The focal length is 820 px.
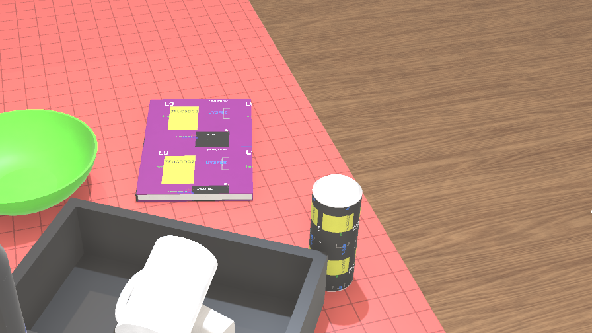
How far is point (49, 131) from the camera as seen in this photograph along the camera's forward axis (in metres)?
1.09

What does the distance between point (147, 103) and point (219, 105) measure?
11.0cm

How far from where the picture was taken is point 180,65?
130.1cm

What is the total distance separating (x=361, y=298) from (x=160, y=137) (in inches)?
15.03

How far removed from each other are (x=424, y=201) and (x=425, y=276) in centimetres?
27.3

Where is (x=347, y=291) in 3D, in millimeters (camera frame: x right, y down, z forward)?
(58, 142, 929)

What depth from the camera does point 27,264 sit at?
0.84 meters

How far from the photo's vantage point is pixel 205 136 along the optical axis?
1.13 m

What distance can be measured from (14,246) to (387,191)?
1.32 meters

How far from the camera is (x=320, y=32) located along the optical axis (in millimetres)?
2821

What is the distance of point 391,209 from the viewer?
2099 millimetres

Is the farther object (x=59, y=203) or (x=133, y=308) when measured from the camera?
(x=59, y=203)

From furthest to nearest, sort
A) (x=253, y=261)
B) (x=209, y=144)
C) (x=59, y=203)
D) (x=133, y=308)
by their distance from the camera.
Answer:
1. (x=209, y=144)
2. (x=59, y=203)
3. (x=253, y=261)
4. (x=133, y=308)

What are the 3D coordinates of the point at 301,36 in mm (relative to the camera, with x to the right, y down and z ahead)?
(19, -445, 2795)

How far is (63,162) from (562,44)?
84.79 inches

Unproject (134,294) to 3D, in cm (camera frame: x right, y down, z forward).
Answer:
(-15.8, 12.5, 80.0)

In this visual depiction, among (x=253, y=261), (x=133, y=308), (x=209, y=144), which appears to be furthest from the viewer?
(x=209, y=144)

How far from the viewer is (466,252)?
198.5 cm

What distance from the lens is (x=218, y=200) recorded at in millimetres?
1045

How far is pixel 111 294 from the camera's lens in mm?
910

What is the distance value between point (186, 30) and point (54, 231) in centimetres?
59.8

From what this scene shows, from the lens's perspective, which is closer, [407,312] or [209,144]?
[407,312]
